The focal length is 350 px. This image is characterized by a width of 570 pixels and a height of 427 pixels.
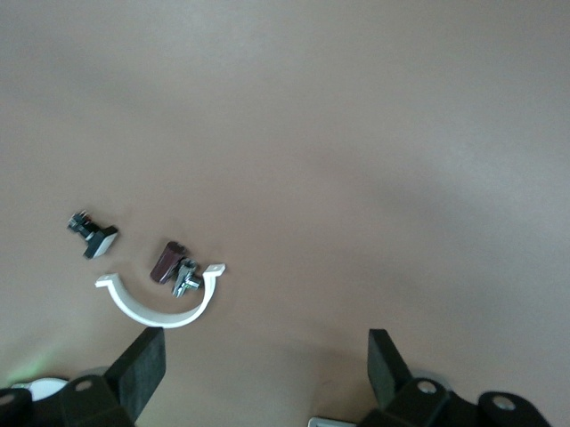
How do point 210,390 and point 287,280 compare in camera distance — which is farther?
point 210,390

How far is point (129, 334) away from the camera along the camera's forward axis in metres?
0.57

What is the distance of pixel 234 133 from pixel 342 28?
181mm

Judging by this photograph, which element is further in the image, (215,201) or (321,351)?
(321,351)

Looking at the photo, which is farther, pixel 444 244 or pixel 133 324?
pixel 133 324

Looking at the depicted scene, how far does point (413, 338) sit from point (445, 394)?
18.96 inches

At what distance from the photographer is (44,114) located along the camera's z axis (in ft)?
1.50

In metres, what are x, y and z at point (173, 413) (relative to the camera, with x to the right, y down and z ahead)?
(-0.210, 0.359, 0.626)

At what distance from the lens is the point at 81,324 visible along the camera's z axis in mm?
571

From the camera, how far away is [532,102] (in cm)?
41.5

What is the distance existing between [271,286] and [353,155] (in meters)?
0.23

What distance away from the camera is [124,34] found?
1.375ft

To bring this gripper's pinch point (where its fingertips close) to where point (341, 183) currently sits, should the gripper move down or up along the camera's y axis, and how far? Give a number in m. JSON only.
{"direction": "up", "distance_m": 0.107}

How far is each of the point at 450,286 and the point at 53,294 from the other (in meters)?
0.62

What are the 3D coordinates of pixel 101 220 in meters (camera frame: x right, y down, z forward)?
(-0.275, 0.004, 0.505)

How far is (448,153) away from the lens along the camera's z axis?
1.446 feet

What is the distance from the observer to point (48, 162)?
481 millimetres

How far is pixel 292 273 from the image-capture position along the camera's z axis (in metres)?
0.51

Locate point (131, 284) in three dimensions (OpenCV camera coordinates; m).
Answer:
(-0.245, 0.105, 0.539)

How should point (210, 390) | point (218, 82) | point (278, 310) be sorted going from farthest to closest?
point (210, 390) → point (278, 310) → point (218, 82)

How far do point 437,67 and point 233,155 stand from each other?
0.27m

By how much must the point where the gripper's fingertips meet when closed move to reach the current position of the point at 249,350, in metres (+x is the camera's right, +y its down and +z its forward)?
(-0.052, 0.156, 0.402)

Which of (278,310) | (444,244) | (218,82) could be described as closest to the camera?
(218,82)

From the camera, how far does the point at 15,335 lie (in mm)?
587

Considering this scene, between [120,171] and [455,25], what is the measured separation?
0.46 meters

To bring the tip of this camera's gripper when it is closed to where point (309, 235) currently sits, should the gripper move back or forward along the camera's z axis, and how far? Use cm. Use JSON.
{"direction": "forward", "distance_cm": 32.7}

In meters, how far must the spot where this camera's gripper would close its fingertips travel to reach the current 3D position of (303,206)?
0.32
